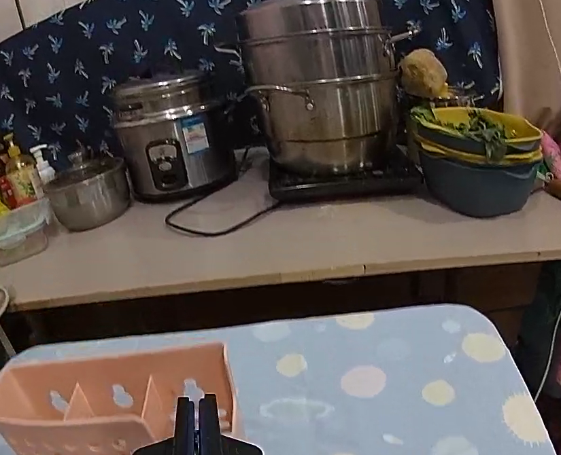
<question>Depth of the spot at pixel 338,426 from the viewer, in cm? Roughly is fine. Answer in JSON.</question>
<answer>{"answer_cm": 36}</answer>
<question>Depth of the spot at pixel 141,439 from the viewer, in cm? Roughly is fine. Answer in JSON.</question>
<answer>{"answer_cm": 23}</answer>
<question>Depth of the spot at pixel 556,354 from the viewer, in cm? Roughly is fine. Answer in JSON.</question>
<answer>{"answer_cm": 72}</answer>
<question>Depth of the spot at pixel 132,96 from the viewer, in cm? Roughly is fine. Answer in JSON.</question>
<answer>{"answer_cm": 78}</answer>
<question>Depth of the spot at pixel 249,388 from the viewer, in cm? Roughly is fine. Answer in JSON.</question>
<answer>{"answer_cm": 42}</answer>
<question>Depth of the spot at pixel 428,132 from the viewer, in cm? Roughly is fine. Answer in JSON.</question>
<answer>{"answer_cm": 66}</answer>
